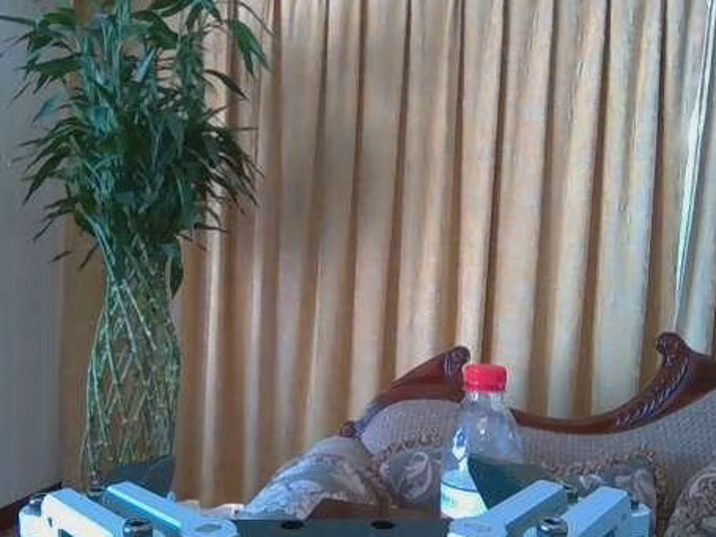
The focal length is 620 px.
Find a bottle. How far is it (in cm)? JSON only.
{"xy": [487, 433], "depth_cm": 47.3}
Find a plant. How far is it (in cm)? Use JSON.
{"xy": [140, 153], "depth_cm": 187.8}
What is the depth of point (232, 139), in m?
2.077
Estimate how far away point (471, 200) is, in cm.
233.8
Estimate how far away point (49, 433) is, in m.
2.862
